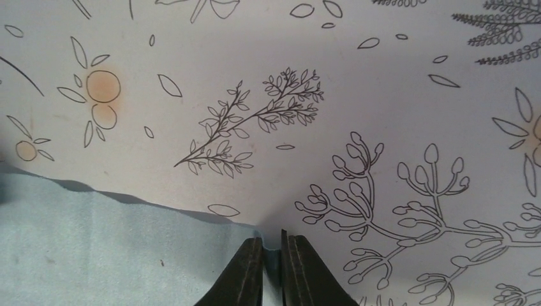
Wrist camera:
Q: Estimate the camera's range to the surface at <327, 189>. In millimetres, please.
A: 89
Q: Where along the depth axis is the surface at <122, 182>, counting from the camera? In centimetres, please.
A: 9.9
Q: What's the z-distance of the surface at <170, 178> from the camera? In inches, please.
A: 3.8
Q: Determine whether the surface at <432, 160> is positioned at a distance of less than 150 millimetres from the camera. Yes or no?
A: yes
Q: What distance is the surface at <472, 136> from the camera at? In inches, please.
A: 3.1
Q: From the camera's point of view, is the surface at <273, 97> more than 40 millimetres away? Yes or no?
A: yes
